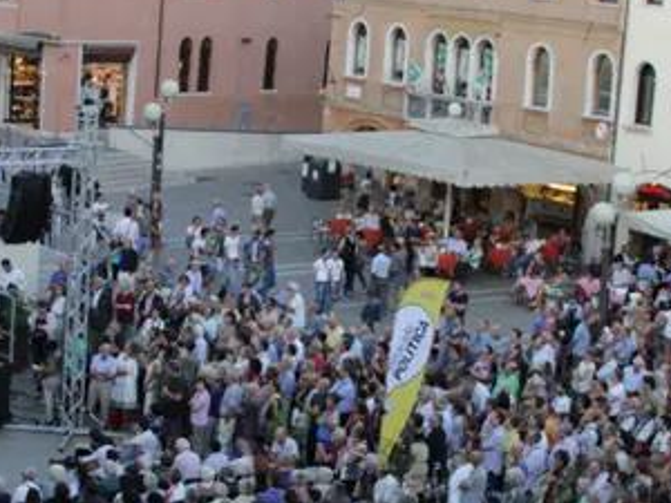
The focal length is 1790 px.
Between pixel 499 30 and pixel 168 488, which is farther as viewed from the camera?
pixel 499 30

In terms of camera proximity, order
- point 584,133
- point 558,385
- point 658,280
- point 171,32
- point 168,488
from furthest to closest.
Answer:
1. point 171,32
2. point 584,133
3. point 658,280
4. point 558,385
5. point 168,488

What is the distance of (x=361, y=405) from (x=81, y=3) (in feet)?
96.3

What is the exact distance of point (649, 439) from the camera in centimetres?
2183

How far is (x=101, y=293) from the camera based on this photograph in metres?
28.4

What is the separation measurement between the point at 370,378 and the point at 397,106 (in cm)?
2192

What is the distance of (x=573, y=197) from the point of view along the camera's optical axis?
133ft

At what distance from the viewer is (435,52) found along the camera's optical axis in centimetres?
4461

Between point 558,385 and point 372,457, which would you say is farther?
point 558,385

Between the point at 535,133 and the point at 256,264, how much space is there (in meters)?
10.5

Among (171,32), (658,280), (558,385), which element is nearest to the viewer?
(558,385)

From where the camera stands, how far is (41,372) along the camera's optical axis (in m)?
26.9

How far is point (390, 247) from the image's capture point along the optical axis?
34.6m

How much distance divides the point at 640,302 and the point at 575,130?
38.3ft

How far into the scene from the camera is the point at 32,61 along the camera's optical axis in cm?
5122

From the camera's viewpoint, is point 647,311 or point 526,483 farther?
point 647,311

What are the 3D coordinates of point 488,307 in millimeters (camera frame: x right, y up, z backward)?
(2959, -1079, -34811)

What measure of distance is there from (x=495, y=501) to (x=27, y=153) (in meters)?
8.85

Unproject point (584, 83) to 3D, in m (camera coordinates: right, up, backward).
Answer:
(5.63, 3.79, -40.61)

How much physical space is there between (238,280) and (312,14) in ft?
82.6

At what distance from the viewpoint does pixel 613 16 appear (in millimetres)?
39937

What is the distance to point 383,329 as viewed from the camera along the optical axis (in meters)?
32.5

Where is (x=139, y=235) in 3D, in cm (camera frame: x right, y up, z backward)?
(-376, 30, -3429)
